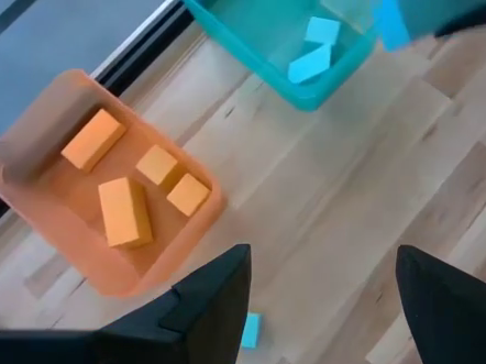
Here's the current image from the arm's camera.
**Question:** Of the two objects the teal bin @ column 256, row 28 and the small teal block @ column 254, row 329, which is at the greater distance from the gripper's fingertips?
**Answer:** teal bin

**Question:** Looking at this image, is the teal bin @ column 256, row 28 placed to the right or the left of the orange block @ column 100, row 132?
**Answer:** right

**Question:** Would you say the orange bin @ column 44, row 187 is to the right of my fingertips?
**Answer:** No.

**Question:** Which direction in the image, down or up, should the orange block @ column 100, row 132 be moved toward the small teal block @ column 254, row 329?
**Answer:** down

